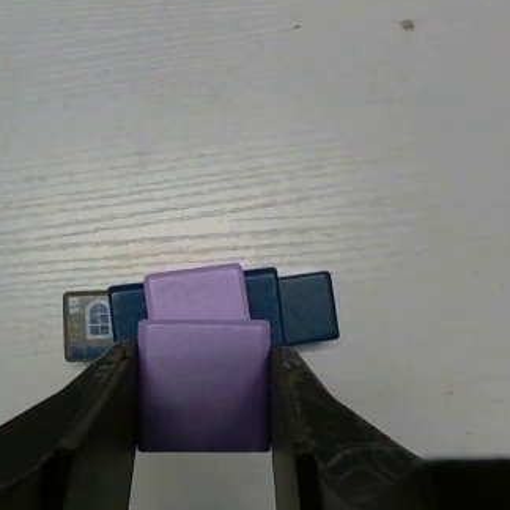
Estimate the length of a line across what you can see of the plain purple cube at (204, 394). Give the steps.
True size ≈ 3.0 cm
Edges: (204, 321), (204, 450)
Apparent size = 450 - 321 = 129 px
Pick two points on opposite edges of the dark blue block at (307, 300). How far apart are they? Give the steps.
True size ≈ 2.9 cm
Edges: (304, 276), (313, 343)
Apparent size = √((313 - 304)² + (343 - 276)²) = 68 px
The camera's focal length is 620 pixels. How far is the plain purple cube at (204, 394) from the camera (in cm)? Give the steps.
Distance = focal length × true size / apparent size = 620 × 3.0 / 129 = 14.4 cm
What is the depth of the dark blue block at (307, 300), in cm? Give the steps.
Distance = focal length × true size / apparent size = 620 × 2.9 / 68 = 26.4 cm
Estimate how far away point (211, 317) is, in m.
0.185
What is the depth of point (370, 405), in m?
0.292
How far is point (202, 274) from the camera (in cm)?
18.6
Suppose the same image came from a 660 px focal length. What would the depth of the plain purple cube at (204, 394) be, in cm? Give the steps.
Distance = focal length × true size / apparent size = 660 × 3.0 / 129 = 15.3 cm
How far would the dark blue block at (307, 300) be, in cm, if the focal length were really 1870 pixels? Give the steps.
Distance = focal length × true size / apparent size = 1870 × 2.9 / 68 = 79.8 cm
